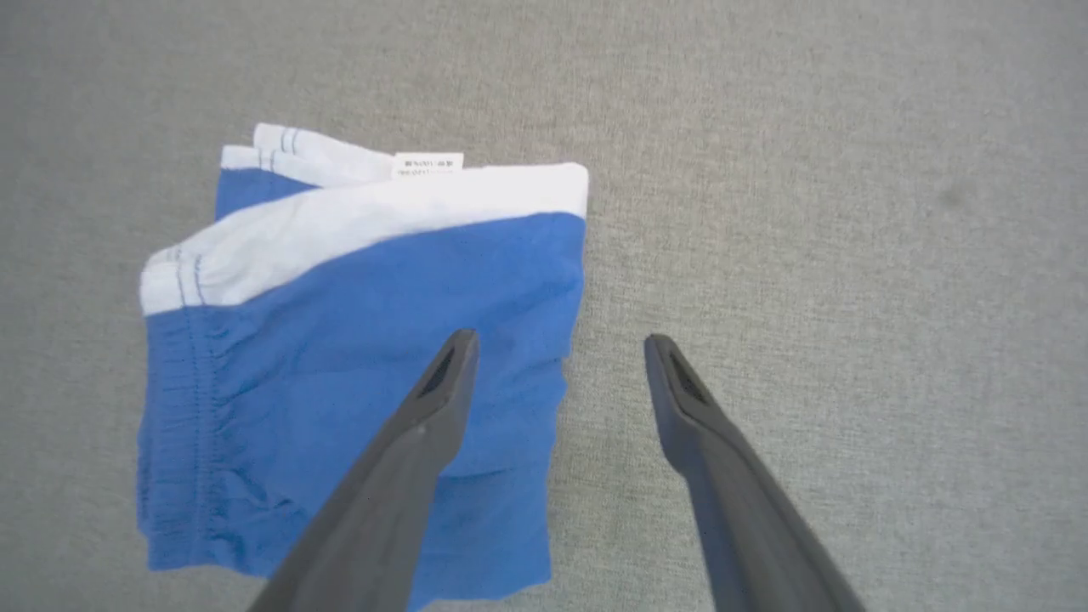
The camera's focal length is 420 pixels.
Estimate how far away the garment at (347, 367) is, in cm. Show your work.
True span ≈ 13.9 cm
Opposite edges: (149, 345), (563, 392)
Apparent span = √((563 − 149)² + (392 − 345)²) = 417 px
Depth = focal length × true span ÷ apparent span = 420 × 13.9 ÷ 417 = 14.0 cm
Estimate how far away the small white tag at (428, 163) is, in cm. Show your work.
True span ≈ 2.9 cm
Opposite edges: (393, 166), (462, 161)
Apparent span = √((462 − 393)² + (166 − 161)²) = 69 px
Depth = focal length × true span ÷ apparent span = 420 × 2.9 ÷ 69 = 17.7 cm
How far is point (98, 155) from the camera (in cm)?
19.2
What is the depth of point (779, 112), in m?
0.187
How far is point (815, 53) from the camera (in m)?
0.195
